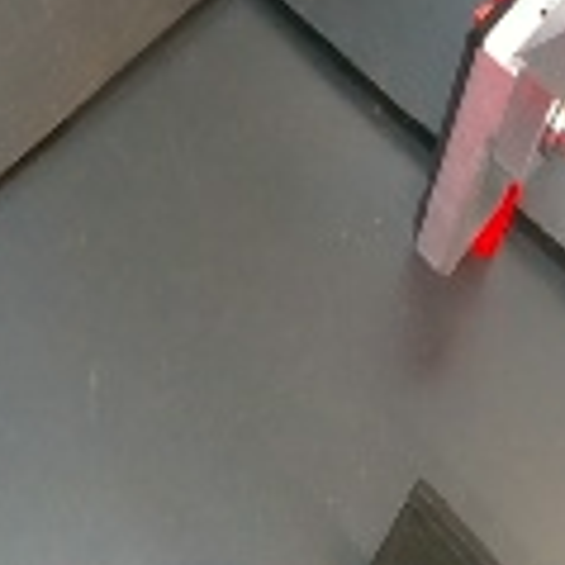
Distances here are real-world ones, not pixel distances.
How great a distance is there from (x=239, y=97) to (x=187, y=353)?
11.1 cm

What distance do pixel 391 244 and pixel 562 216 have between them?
0.242ft

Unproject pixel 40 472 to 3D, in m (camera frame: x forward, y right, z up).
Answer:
(0.288, -0.094, -0.055)

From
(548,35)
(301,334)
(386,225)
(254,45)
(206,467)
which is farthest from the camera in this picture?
(254,45)

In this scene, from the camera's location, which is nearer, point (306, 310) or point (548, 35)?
point (548, 35)

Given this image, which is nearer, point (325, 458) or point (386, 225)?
point (325, 458)

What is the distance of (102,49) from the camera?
0.356 meters

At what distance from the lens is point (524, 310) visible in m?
0.333

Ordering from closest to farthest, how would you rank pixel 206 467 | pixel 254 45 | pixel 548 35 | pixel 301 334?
pixel 548 35 < pixel 206 467 < pixel 301 334 < pixel 254 45

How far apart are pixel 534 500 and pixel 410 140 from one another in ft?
0.451

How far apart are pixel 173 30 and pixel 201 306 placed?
0.419ft

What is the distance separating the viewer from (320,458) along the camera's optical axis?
30.0 centimetres

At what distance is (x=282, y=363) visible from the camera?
315 mm

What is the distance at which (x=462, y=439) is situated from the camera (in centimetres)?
30.7

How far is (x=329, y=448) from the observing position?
30.1 centimetres

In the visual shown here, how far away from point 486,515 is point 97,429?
152mm

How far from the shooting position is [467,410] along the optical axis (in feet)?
1.025

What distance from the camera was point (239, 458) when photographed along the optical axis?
0.297 metres

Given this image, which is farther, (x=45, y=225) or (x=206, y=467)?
(x=45, y=225)

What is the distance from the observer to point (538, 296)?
336mm

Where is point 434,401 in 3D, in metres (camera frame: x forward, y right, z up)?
(0.313, 0.061, -0.035)

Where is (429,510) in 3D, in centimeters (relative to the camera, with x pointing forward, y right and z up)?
(25.7, 4.8, -5.6)

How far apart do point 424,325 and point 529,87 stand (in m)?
0.226
